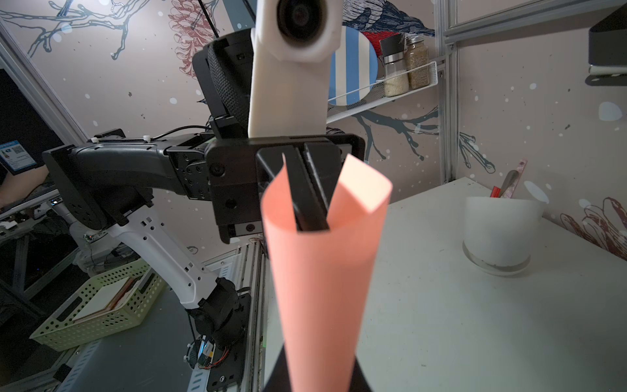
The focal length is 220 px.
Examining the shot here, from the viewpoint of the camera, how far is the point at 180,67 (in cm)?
56.7

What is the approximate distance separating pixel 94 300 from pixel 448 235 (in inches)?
44.02

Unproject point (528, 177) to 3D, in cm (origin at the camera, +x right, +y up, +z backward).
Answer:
(53.9, 3.9, -55.3)

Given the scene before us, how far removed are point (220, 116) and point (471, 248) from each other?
1.747 ft

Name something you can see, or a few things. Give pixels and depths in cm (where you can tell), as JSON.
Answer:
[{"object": "paper", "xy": [322, 271]}, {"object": "white cup", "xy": [498, 234], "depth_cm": 40.5}]

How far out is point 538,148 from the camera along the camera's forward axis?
516 mm

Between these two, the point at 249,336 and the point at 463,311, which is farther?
the point at 463,311

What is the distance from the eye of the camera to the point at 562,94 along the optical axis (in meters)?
0.440

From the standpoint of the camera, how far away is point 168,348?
1.757 ft

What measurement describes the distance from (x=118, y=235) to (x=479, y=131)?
0.886m

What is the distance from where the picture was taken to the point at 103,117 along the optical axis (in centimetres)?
57.4

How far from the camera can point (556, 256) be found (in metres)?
0.446

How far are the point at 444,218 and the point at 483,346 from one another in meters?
0.322

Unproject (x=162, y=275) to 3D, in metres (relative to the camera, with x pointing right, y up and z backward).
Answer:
(-0.279, -0.139, -0.403)

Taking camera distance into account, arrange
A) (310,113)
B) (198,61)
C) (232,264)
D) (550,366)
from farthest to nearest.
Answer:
(232,264), (550,366), (198,61), (310,113)

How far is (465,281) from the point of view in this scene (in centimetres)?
46.0

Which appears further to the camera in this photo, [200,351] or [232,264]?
[232,264]

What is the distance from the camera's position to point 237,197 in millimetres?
134
